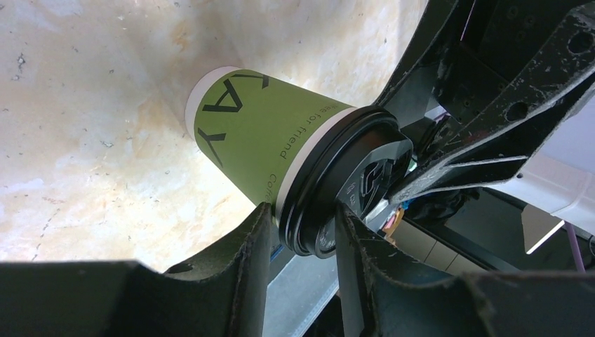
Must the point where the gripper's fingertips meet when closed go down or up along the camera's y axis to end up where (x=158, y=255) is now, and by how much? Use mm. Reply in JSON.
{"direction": "down", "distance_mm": 50}

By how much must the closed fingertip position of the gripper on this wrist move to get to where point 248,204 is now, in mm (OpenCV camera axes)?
(-55, 17, 156)

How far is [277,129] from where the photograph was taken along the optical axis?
0.480 feet

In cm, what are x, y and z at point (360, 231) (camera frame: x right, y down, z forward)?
(2.0, 2.1, 10.2)

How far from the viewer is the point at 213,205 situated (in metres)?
0.26

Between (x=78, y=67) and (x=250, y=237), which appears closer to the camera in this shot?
(x=250, y=237)

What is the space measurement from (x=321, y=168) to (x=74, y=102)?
12.1 centimetres

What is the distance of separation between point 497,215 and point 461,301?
4814mm

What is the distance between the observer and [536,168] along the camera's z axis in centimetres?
37.8

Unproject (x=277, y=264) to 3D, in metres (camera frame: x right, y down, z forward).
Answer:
(-0.035, 0.135, 0.427)

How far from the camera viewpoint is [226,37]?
19.0cm

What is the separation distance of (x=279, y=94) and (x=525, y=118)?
0.12 meters

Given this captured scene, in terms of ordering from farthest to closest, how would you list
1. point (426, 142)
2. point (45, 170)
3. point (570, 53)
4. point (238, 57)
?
point (426, 142), point (238, 57), point (45, 170), point (570, 53)

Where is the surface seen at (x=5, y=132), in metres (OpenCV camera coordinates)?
(-0.127, -0.016, 0.129)

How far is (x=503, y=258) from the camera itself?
3.92 meters

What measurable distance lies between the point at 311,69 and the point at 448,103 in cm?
12.1

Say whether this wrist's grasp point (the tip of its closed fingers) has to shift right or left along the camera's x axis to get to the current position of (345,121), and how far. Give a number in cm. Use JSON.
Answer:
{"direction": "right", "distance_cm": 1.9}

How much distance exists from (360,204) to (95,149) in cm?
14.5

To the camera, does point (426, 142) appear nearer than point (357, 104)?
No

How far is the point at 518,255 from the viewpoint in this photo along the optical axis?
12.712 feet

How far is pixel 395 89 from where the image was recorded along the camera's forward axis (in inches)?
7.40

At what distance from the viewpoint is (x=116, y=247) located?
20.4 centimetres

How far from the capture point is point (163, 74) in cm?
17.0

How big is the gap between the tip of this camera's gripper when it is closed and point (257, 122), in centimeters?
4.9

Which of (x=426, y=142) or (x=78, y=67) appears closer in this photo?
(x=78, y=67)

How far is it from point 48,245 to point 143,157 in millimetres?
69

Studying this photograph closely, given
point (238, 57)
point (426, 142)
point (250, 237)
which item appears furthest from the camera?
point (426, 142)
